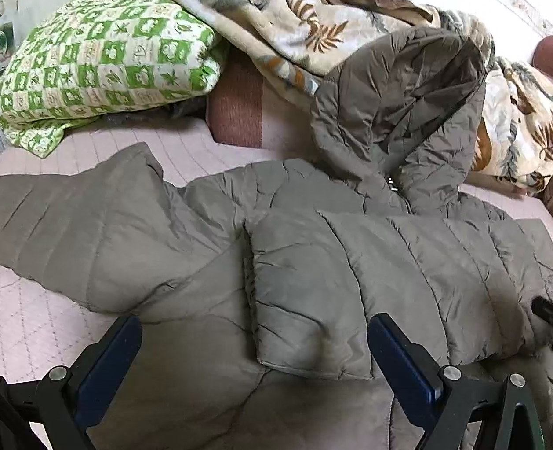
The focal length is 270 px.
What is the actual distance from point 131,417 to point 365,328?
0.490ft

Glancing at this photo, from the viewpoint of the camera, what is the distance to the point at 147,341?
14.8cm

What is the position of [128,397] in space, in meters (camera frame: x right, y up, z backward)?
(-0.086, -0.102, -0.118)

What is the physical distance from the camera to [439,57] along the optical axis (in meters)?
0.259

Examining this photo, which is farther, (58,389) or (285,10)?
(285,10)

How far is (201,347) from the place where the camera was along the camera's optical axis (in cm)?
15.1

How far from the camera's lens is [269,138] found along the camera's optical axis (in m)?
0.439

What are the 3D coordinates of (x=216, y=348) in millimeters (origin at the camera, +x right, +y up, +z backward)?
(-36, -77, -153)

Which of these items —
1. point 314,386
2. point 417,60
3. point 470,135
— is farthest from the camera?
point 470,135

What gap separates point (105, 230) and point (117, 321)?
0.116 m

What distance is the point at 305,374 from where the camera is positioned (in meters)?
0.138

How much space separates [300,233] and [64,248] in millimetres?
195

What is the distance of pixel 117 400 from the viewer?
0.115 meters

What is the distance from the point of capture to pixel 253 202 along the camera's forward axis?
27.0cm

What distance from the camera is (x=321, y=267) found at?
0.163 meters

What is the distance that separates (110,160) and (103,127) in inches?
9.34

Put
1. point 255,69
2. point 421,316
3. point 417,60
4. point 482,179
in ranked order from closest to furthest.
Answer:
point 421,316
point 417,60
point 255,69
point 482,179

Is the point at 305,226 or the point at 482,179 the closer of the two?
the point at 305,226

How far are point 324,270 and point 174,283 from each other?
104 millimetres

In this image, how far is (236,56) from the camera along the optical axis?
37.6cm

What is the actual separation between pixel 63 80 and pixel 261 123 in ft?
1.130

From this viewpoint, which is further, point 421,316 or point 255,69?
point 255,69

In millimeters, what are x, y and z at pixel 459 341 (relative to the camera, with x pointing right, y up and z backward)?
(140, -84, -156)
